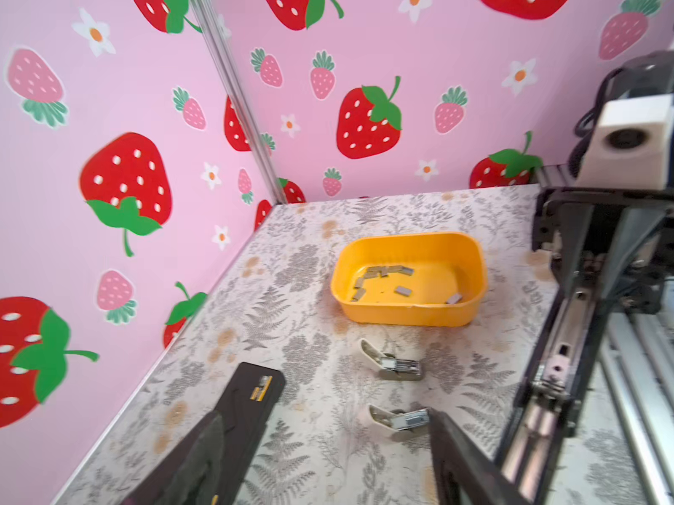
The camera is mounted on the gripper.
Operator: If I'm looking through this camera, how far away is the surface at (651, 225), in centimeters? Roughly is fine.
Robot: 21 cm
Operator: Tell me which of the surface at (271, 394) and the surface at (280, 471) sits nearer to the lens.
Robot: The surface at (280, 471)
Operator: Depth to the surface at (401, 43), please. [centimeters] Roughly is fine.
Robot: 63 cm
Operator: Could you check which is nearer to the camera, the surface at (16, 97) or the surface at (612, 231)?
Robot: The surface at (612, 231)
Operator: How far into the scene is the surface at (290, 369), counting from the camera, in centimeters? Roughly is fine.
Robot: 47 cm
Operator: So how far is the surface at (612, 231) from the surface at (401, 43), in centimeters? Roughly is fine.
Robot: 57 cm
